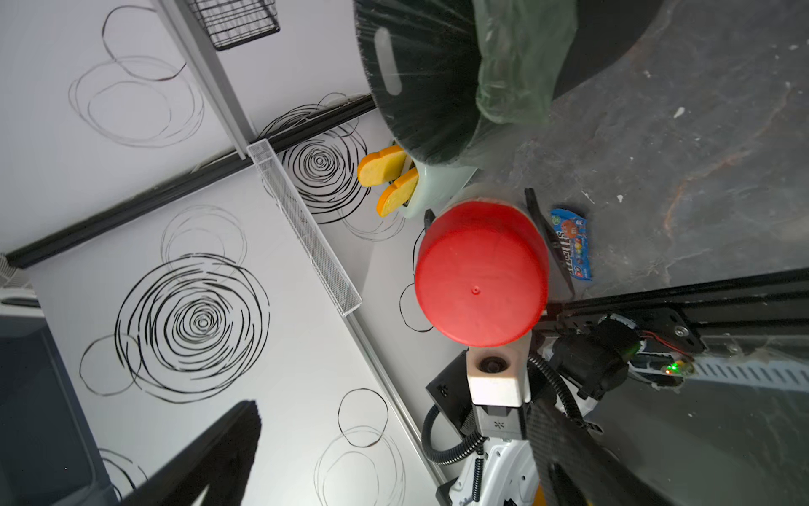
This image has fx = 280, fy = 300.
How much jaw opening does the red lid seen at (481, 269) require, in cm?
Approximately 5.9 cm
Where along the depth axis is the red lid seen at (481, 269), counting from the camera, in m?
Approximately 0.129 m
